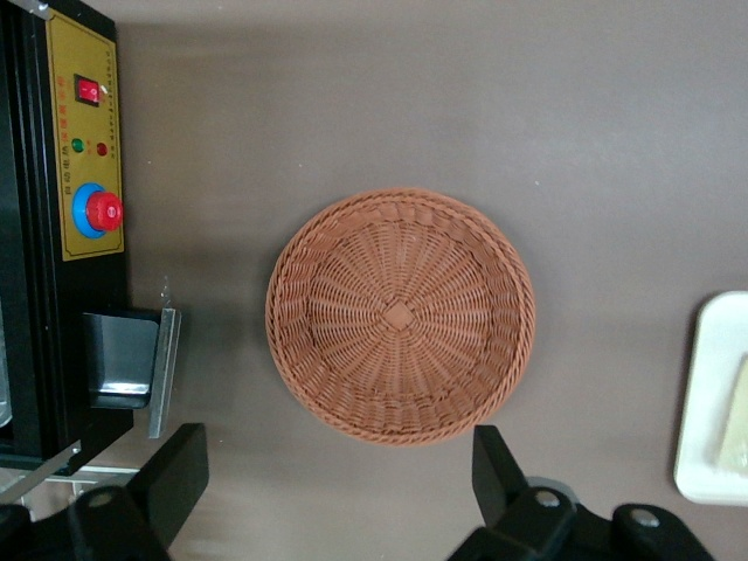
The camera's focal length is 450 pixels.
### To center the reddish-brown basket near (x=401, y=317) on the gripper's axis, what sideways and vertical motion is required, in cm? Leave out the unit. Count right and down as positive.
[4.2, 4.4]

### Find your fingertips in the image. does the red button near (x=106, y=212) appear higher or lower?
higher

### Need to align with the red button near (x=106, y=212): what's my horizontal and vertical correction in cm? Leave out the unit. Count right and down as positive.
[-27.2, -7.8]

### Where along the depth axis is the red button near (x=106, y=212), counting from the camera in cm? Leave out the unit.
47.6

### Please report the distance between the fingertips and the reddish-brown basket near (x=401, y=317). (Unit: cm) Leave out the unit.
36.9

